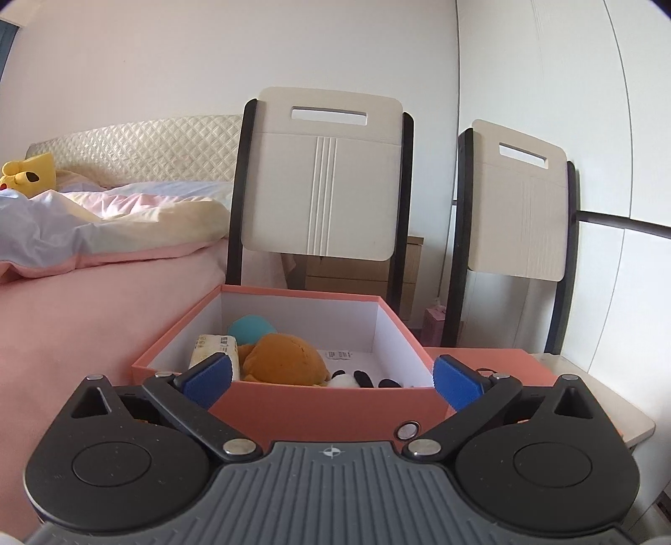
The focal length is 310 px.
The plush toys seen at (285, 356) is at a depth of 38.7 centimetres.
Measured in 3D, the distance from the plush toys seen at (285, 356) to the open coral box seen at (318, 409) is 15.1 centimetres.
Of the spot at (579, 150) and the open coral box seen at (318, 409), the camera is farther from the spot at (579, 150).
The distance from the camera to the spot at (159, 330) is 31.3 centimetres.
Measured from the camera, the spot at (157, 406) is 7.2 centimetres away.
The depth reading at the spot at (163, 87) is 117.8 centimetres.
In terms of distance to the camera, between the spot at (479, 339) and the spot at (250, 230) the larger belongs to the spot at (479, 339).
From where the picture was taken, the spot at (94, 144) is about 115.5 centimetres away.
